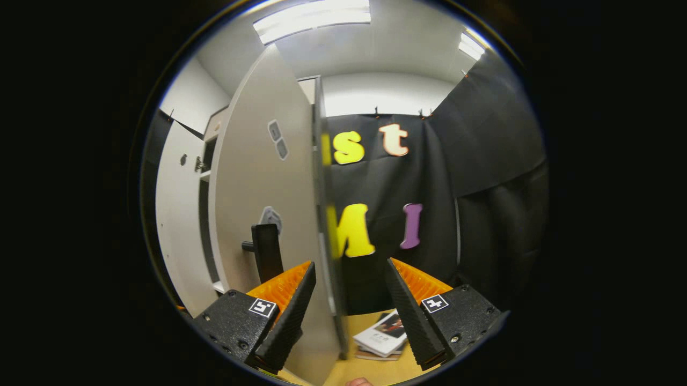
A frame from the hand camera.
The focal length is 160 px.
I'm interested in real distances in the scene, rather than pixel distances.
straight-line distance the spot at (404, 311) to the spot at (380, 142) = 33.9 inches
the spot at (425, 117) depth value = 31.5 inches
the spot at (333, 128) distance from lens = 31.1 inches
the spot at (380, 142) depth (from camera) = 31.1 inches
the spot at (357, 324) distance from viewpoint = 21.2 inches
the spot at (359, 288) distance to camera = 29.3 inches
